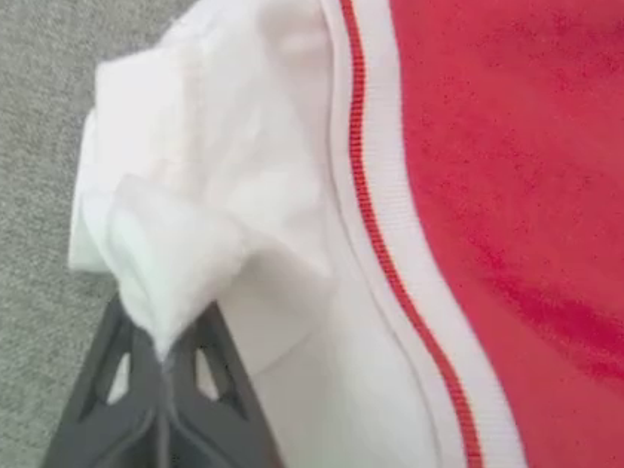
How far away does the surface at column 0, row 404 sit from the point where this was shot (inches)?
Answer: 4.5
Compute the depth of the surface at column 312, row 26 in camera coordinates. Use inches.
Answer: 6.0
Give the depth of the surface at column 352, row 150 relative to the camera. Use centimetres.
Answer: 15.0
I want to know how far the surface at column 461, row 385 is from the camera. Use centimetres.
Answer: 13.5
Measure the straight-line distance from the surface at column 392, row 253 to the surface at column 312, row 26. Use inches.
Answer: 2.0
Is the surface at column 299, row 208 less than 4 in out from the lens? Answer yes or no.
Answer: No.
